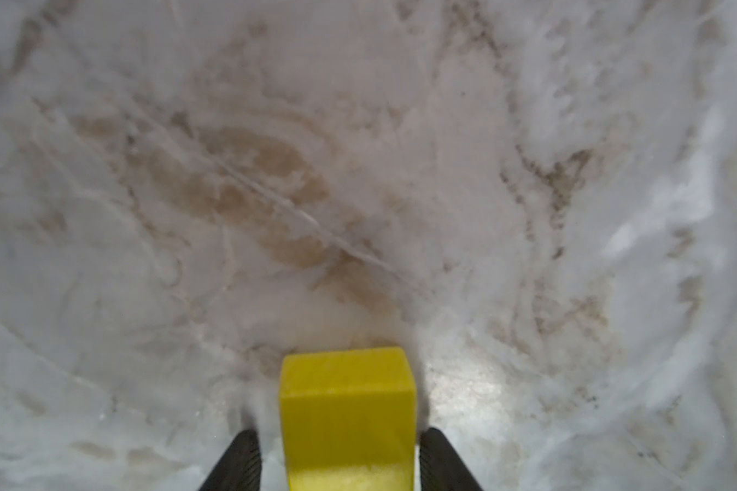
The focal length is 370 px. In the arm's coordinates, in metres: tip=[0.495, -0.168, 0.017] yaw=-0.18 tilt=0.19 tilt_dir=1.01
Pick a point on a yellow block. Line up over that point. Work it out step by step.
Yellow block: at (345, 392)
Spot straight below the gripper: (341, 446)
Gap right in the picture ≈ 0.000 m
Gap up in the picture ≈ 0.025 m
Picture right, in the arm's axes = (cos(yaw), sin(yaw)) = (cos(-0.18), sin(-0.18)) = (0.984, -0.179)
Picture up, in the arm's axes = (-sin(yaw), cos(yaw)) = (0.179, 0.984)
Move = gap right · picture right + gap up · picture up = 0.000 · (0.984, -0.179) + 0.025 · (0.179, 0.984) = (0.004, 0.025) m
Goal = tip + move = (0.495, -0.168) + (0.004, 0.025) = (0.499, -0.143) m
Length of the move = √(0.004² + 0.025²) = 0.025 m
Lined up before moving (within 0.02 m)? 0.025 ≥ 0.02, so no
